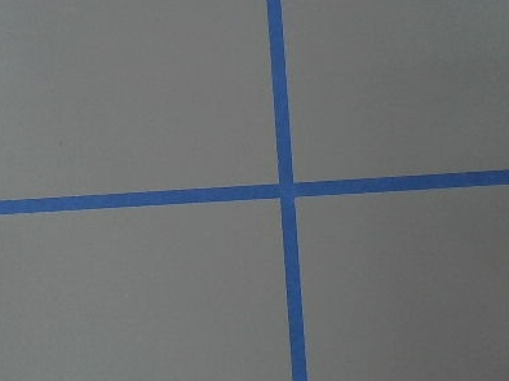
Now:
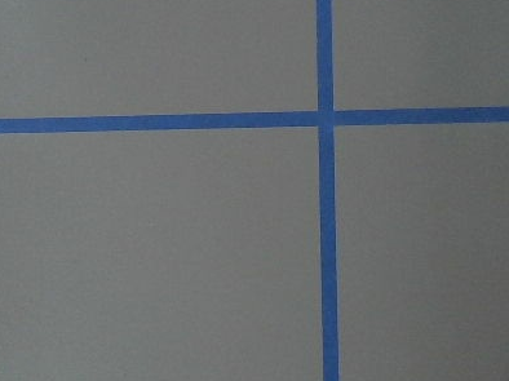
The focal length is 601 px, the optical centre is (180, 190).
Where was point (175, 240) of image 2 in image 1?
[150, 311]
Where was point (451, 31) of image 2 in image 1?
[399, 105]
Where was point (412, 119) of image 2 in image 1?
[367, 188]
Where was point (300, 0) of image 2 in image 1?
[257, 81]
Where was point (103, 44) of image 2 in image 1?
[76, 128]
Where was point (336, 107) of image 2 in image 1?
[296, 180]
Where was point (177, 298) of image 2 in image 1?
[154, 367]
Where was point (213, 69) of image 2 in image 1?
[179, 148]
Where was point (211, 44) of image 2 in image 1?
[176, 125]
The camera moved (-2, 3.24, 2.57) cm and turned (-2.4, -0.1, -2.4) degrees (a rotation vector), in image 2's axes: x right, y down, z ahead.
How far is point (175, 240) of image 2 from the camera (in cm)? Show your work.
In image 1: (150, 311)
Lens distortion: small
With the camera's turn undone = (150, 311) rotated by (2.4, 0.1, 2.4) degrees = (147, 284)
Parallax in y = 284 - 240 = 44 px
Pixels from centre = 284 - 190 = 94 px
Depth = (focal length * move down - pixels from centre * move ahead) / parallax = (601 * 3.24 - 94 * 2.57) / 44 = (1947.24 - 241.58) / 44 = 1705.66 / 44 = 38.8 cm
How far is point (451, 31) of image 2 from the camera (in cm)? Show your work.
In image 1: (399, 105)
Lens distortion: small
With the camera's turn undone = (399, 105) rotated by (2.4, 0.1, 2.4) degrees = (406, 88)
Parallax in y = 88 - 31 = 57 px
Pixels from centre = 88 - 190 = -102 px
Depth = (focal length * move down - pixels from centre * move ahead) / parallax = (601 * 3.24 - (-102) * 2.57) / 57 = (1947.24 - (-262.14)) / 57 = 2209.38 / 57 = 38.8 cm
